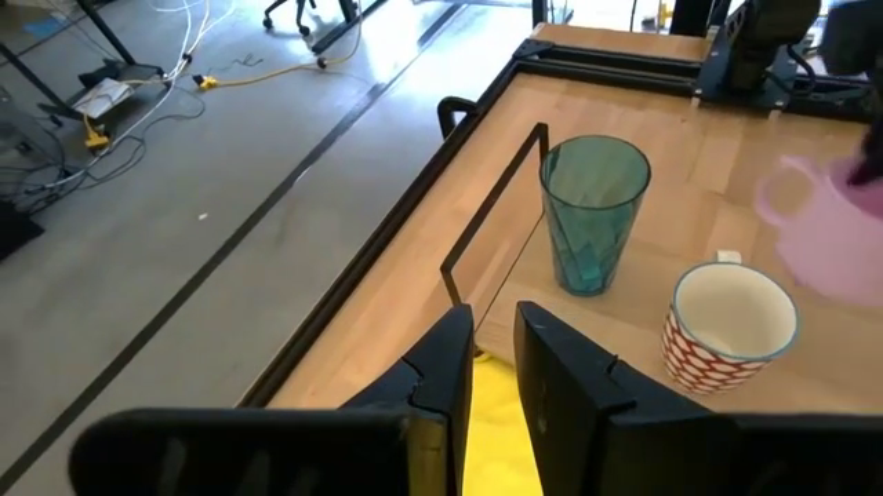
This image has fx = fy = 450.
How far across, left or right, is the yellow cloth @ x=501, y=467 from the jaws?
right by 4.2 centimetres
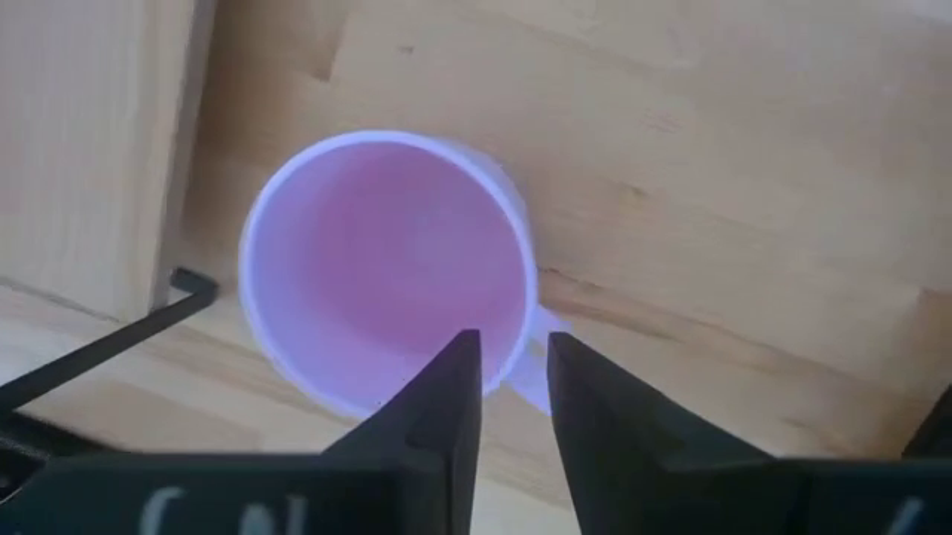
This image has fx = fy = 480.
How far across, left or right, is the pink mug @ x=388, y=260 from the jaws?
left by 4.9 centimetres
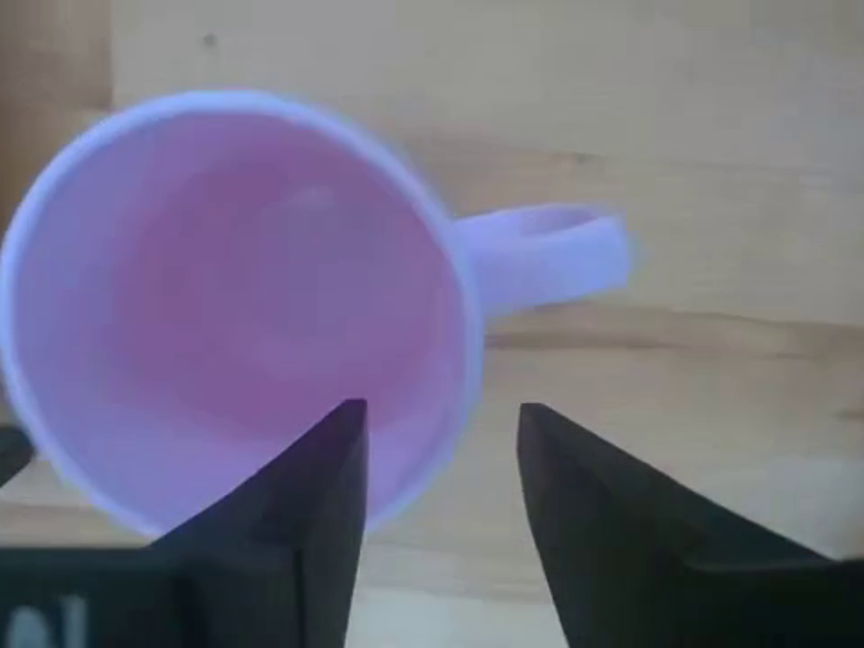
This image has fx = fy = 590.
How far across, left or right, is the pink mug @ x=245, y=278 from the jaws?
left by 5.3 centimetres
